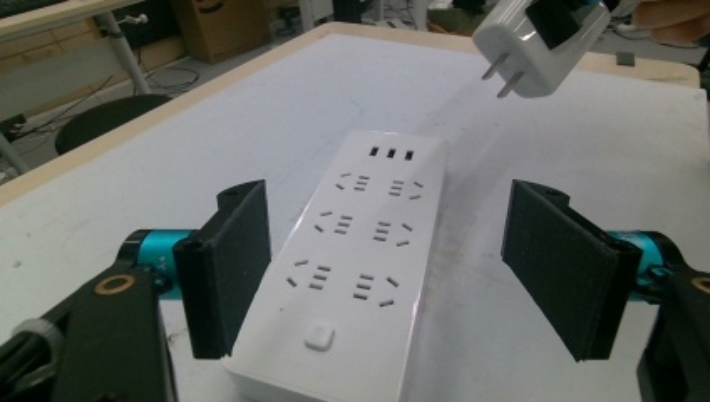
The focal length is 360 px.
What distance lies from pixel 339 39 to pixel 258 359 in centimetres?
53.1

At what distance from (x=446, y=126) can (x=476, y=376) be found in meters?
0.25

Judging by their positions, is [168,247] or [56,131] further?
[56,131]

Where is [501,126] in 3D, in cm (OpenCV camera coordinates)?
(14.4, -7.4, 35.8)

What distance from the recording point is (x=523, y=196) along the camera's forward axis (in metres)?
0.10

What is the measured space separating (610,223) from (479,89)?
222 millimetres

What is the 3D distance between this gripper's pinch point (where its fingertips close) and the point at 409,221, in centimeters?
11.9

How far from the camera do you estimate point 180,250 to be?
7.0 centimetres

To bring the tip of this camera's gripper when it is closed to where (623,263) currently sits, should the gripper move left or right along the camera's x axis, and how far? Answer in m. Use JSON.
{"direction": "right", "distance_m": 0.041}

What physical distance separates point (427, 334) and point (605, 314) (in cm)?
14.4

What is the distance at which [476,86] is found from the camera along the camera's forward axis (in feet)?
1.40

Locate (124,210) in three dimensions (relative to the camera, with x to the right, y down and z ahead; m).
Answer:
(-0.194, 0.008, 0.304)

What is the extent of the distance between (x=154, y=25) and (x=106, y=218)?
237.2 centimetres

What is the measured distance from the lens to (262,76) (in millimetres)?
494

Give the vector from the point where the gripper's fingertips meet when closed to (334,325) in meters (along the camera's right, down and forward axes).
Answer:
(-0.020, 0.055, 0.067)

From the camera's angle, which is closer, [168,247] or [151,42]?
[168,247]

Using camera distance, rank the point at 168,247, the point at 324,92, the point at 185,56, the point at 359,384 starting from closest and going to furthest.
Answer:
the point at 168,247 → the point at 359,384 → the point at 324,92 → the point at 185,56

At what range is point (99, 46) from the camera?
4.864ft

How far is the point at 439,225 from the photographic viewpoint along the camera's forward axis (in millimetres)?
266

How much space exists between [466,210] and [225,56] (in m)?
2.43

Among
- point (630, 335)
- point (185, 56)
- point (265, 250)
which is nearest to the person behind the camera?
point (265, 250)

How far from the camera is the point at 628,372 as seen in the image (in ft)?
0.60

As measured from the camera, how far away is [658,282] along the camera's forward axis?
0.07 m

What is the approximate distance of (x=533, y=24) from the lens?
0.17m

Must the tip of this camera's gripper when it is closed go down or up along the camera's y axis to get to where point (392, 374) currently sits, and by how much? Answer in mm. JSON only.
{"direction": "down", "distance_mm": 70}

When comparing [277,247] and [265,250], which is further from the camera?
[277,247]

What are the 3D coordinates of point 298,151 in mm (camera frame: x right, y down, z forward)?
(-54, -48, 350)
